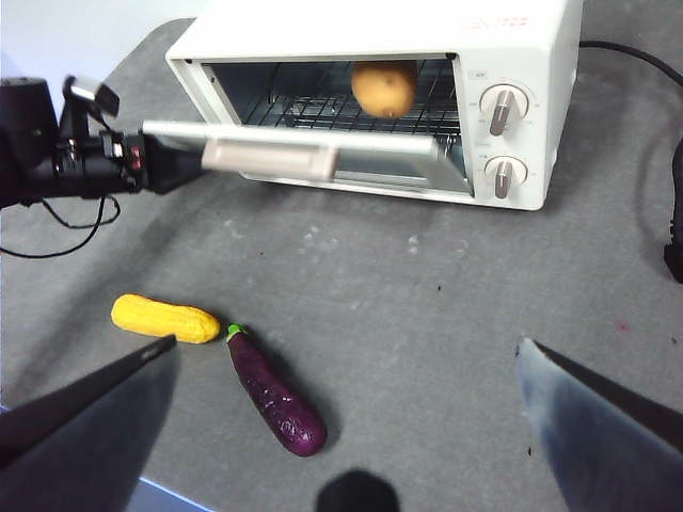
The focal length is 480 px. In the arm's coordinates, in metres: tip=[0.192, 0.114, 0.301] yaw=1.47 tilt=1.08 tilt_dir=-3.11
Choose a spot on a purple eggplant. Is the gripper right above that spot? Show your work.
Purple eggplant: pixel (275, 398)
Where the gripper would land: below the picture
Gap right in the picture: about -0.122 m
Gap up in the picture: about 0.102 m
Picture right, in the arm's axes = (cos(yaw), sin(yaw)) = (cos(1.47), sin(1.47)) = (0.101, 0.995)
Picture up, in the arm's axes = (-sin(yaw), cos(yaw)) = (-0.995, 0.101)
Move = gap right * picture right + gap up * picture up = -0.122 * (0.101, 0.995) + 0.102 * (-0.995, 0.101) = (-0.114, -0.111) m
New position = tip + move = (0.192, 0.114) + (-0.114, -0.111) = (0.078, 0.003) m
Length of the move = sqrt((-0.114)^2 + (-0.111)^2) = 0.159 m
Lined up (within 0.02 m)? 0.159 >= 0.02, so no
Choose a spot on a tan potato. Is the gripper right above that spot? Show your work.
Tan potato: pixel (384, 88)
Where the gripper would land: below the picture
Gap right in the picture: about 0.002 m
Gap up in the picture: about 0.315 m
Picture right, in the arm's axes = (cos(yaw), sin(yaw)) = (cos(1.47), sin(1.47)) = (0.101, 0.995)
Picture up, in the arm's axes = (-sin(yaw), cos(yaw)) = (-0.995, 0.101)
Move = gap right * picture right + gap up * picture up = 0.002 * (0.101, 0.995) + 0.315 * (-0.995, 0.101) = (-0.313, 0.034) m
New position = tip + move = (0.192, 0.114) + (-0.313, 0.034) = (-0.121, 0.148) m
Length of the move = sqrt((-0.313)^2 + 0.034^2) = 0.315 m
Lined up (within 0.02 m)? 0.315 >= 0.02, so no
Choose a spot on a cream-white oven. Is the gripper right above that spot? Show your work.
Cream-white oven: pixel (534, 64)
Where the gripper would land: below the picture
Gap right in the picture: about 0.112 m
Gap up in the picture: about 0.260 m
Picture right, in the arm's axes = (cos(yaw), sin(yaw)) = (cos(1.47), sin(1.47)) = (0.101, 0.995)
Picture up, in the arm's axes = (-sin(yaw), cos(yaw)) = (-0.995, 0.101)
Move = gap right * picture right + gap up * picture up = 0.112 * (0.101, 0.995) + 0.260 * (-0.995, 0.101) = (-0.247, 0.138) m
New position = tip + move = (0.192, 0.114) + (-0.247, 0.138) = (-0.055, 0.252) m
Length of the move = sqrt((-0.247)^2 + 0.138^2) = 0.283 m
Lined up (within 0.02 m)? 0.283 >= 0.02, so no
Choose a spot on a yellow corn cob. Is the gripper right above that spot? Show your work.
Yellow corn cob: pixel (165, 318)
Where the gripper would land: below the picture
Gap right in the picture: about -0.255 m
Gap up in the picture: about 0.201 m
Picture right, in the arm's axes = (cos(yaw), sin(yaw)) = (cos(1.47), sin(1.47)) = (0.101, 0.995)
Picture up, in the arm's axes = (-sin(yaw), cos(yaw)) = (-0.995, 0.101)
Move = gap right * picture right + gap up * picture up = -0.255 * (0.101, 0.995) + 0.201 * (-0.995, 0.101) = (-0.226, -0.233) m
New position = tip + move = (0.192, 0.114) + (-0.226, -0.233) = (-0.034, -0.119) m
Length of the move = sqrt((-0.226)^2 + (-0.233)^2) = 0.325 m
Lined up (within 0.02 m)? 0.325 >= 0.02, so no
